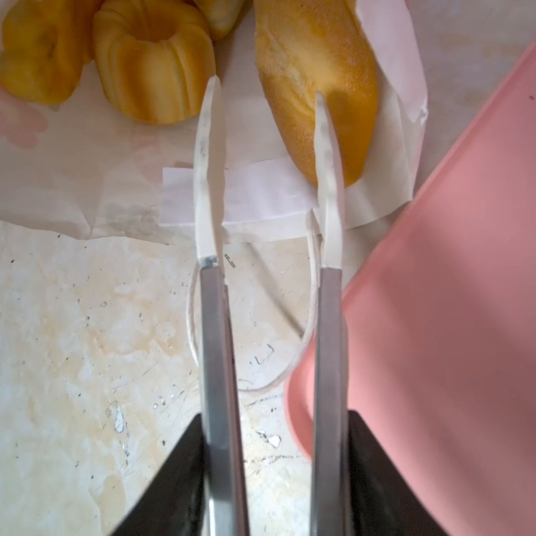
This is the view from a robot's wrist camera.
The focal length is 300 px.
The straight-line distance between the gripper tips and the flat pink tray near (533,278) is 0.14 m.
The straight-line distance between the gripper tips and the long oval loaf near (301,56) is 0.15 m.
